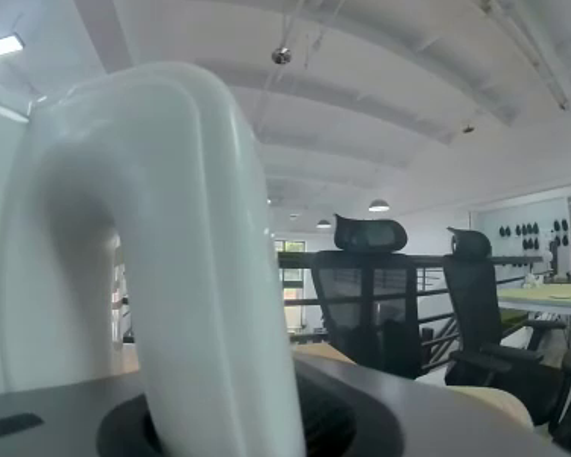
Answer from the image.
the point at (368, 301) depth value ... 0.8 meters
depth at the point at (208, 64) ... 2.8 meters
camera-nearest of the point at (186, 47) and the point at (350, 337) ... the point at (350, 337)
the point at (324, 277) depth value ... 0.8 meters
